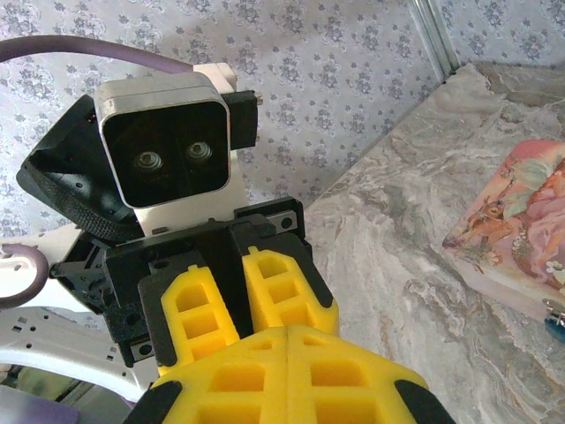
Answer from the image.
For the point at (312, 100) versus the pink flowery box located at (521, 221), closer to the camera is the pink flowery box located at (521, 221).
In the comparison between the point at (516, 124) and the point at (101, 201), the closer to the camera is the point at (101, 201).
The photo places the point at (267, 316) at a depth of 11.5 cm.
The camera's distance to the point at (375, 132) is greater than its distance to the point at (546, 210) by 45.6 cm.
The point at (548, 195) lies at roughly 35.5 cm from the camera.
